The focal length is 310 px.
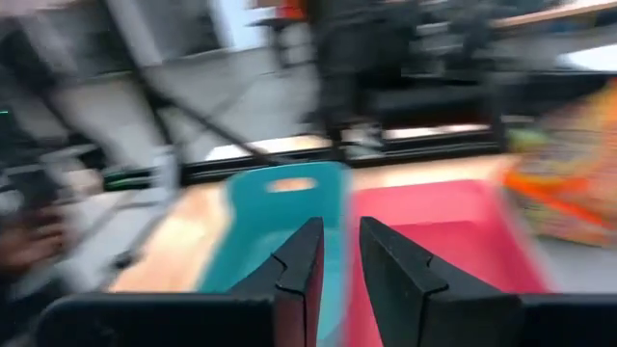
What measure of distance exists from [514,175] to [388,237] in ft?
1.223

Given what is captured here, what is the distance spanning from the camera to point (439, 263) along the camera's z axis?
6.9 cm

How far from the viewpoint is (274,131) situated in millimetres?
2794

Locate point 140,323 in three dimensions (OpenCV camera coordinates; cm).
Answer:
(-1.9, 1.7, 3.5)

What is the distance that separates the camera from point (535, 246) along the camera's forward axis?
391mm

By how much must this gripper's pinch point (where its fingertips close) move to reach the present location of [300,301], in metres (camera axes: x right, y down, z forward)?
(-0.012, 0.004, -0.054)

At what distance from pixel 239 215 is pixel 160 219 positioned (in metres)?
0.262

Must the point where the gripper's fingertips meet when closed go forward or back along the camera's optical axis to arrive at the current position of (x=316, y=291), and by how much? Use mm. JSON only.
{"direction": "back", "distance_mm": 30}

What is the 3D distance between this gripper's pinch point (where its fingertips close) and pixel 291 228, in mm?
409

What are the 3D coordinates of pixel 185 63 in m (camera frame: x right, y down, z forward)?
(-2.086, -1.879, 5.181)

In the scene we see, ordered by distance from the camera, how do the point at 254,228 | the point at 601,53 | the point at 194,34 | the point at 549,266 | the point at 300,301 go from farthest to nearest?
the point at 194,34 → the point at 601,53 → the point at 254,228 → the point at 549,266 → the point at 300,301

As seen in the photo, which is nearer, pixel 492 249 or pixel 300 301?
pixel 300 301

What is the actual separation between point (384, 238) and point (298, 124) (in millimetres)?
2758

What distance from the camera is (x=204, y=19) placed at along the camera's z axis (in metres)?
4.849

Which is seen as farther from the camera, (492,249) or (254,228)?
(254,228)

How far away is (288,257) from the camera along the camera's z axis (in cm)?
7.3

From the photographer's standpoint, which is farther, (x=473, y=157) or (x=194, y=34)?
(x=194, y=34)

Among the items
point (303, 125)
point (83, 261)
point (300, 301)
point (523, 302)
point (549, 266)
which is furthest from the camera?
point (303, 125)

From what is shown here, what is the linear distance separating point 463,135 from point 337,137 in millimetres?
256

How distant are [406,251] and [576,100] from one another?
0.301 metres

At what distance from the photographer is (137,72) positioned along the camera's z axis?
59.2 cm

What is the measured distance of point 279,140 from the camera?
82.8cm

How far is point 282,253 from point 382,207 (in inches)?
16.39

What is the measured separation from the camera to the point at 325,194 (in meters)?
0.468

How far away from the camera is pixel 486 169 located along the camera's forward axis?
1.797 ft

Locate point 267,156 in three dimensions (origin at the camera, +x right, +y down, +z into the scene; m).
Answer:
(-0.093, -0.041, 0.681)

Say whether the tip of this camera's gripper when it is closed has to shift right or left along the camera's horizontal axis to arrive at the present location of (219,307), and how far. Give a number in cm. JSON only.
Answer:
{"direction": "left", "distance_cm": 2.1}
